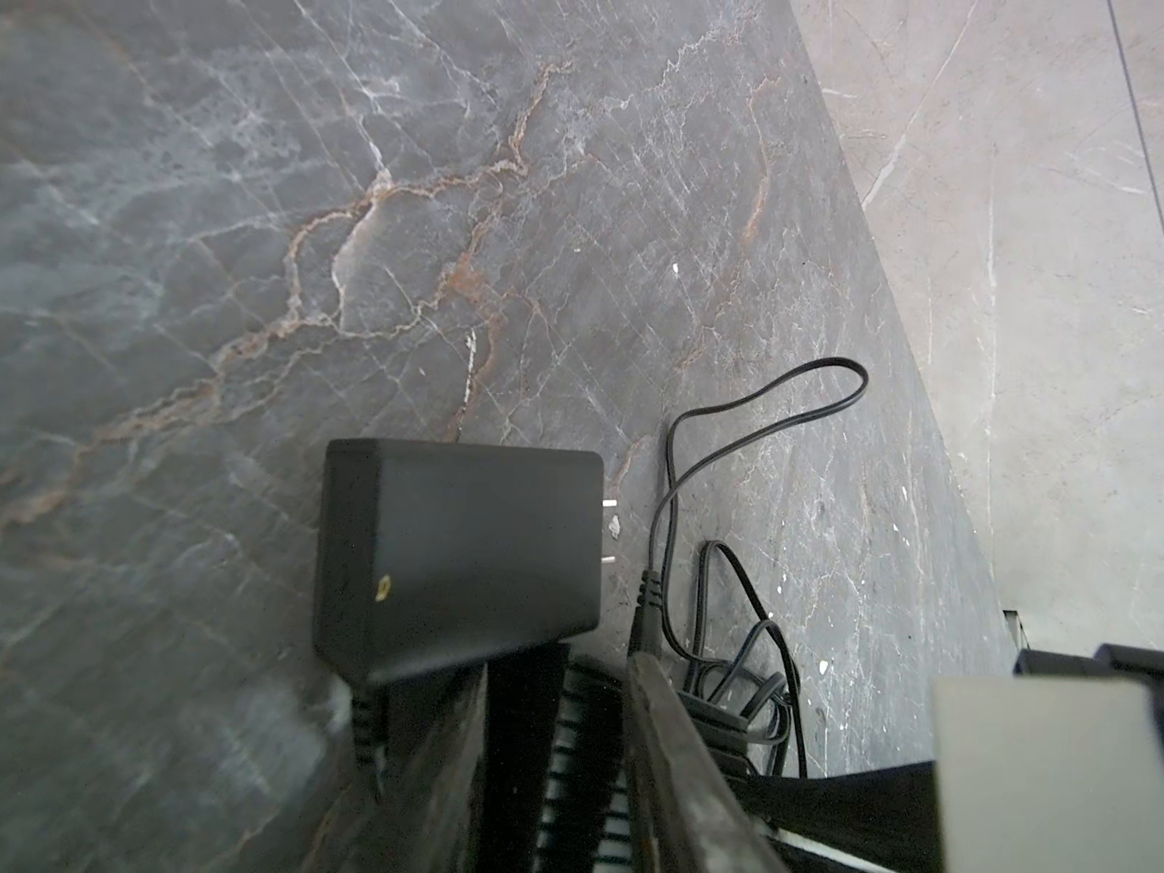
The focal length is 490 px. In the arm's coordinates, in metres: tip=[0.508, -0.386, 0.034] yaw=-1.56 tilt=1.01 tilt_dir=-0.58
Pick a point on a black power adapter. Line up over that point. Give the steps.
Black power adapter: at (484, 595)
Where the gripper would land: (553, 696)
Error right in the picture ≈ -0.020 m
Error up in the picture ≈ 0.018 m
Picture right, in the arm's axes = (cos(yaw), sin(yaw)) = (cos(-1.56), sin(-1.56)) = (0.011, -1.000)
Picture up, in the arm's axes = (-sin(yaw), cos(yaw)) = (1.000, 0.011)
Move = error right * picture right + error up * picture up = -0.020 * (0.011, -1.000) + 0.018 * (1.000, 0.011) = (0.018, 0.020) m
Goal = tip + move = (0.508, -0.386) + (0.018, 0.020) = (0.526, -0.366) m
Distance to move = sqrt(0.018^2 + 0.020^2) = 0.027 m
Lined up already (within 0.02 m)? 0.027 >= 0.02, so no
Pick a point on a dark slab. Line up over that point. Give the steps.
Dark slab: at (232, 234)
Where the gripper would land: (553, 696)
Error right in the picture ≈ -0.062 m
Error up in the picture ≈ 0.078 m
Picture right, in the arm's axes = (cos(yaw), sin(yaw)) = (cos(-1.56), sin(-1.56)) = (0.011, -1.000)
Picture up, in the arm's axes = (-sin(yaw), cos(yaw)) = (1.000, 0.011)
Move = error right * picture right + error up * picture up = -0.062 * (0.011, -1.000) + 0.078 * (1.000, 0.011) = (0.077, 0.063) m
Goal = tip + move = (0.508, -0.386) + (0.077, 0.063) = (0.585, -0.323) m
Distance to move = sqrt(0.077^2 + 0.063^2) = 0.099 m
Lined up already (within 0.02 m)? 0.099 >= 0.02, so no
